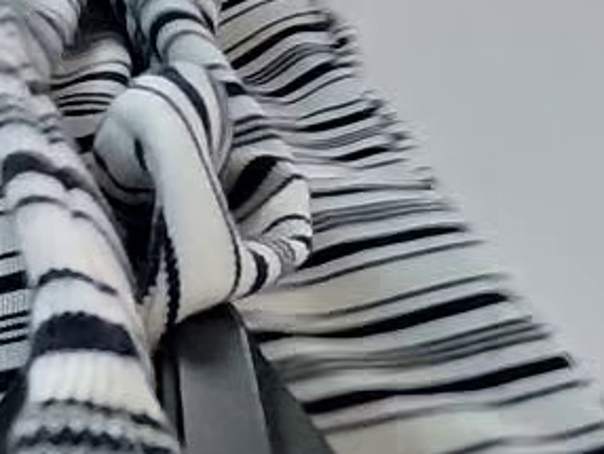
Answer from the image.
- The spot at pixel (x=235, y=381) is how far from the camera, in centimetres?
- 7.0 cm
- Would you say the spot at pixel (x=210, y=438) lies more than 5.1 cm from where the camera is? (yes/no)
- yes
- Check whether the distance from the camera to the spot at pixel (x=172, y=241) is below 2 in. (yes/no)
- no
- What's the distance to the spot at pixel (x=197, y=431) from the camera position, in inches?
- 2.5 in
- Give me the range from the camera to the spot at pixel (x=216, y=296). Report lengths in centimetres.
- 7.8 cm
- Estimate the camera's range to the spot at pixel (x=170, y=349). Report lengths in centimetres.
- 7.1 cm
